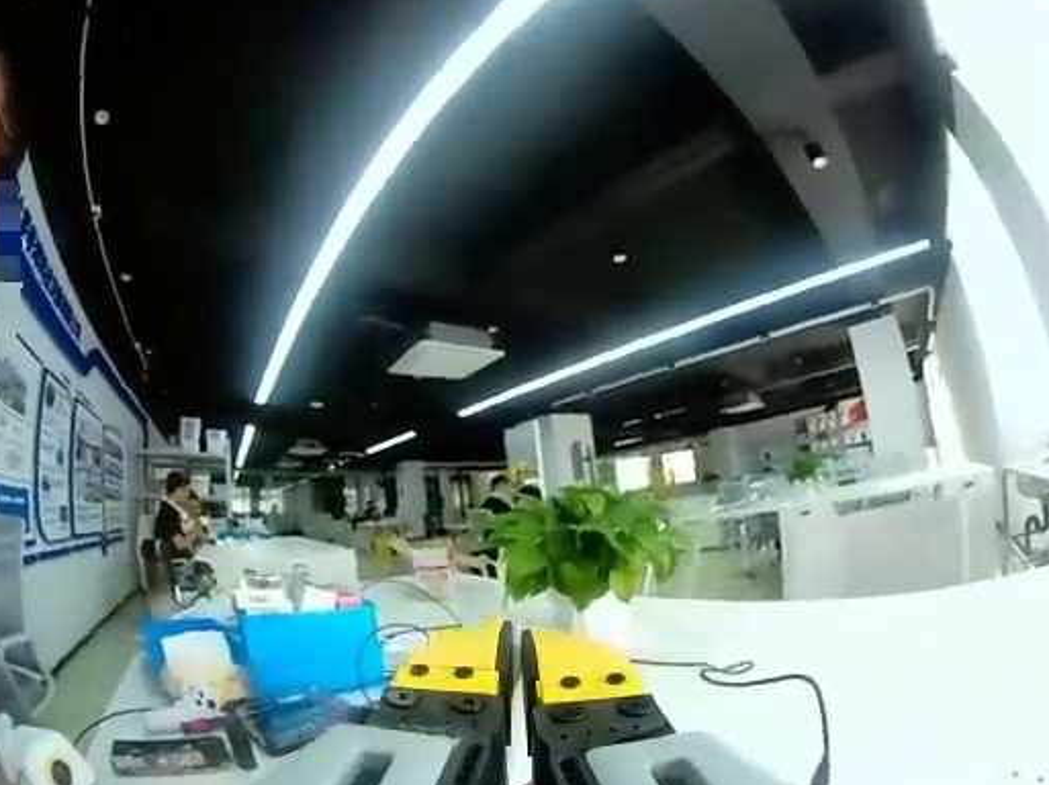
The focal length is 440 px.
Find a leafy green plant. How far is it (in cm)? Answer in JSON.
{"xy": [577, 536], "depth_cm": 70.6}
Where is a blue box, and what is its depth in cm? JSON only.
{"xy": [311, 642], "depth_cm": 51.0}
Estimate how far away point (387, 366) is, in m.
4.520
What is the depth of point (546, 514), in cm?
75.0
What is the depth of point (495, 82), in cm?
160.7
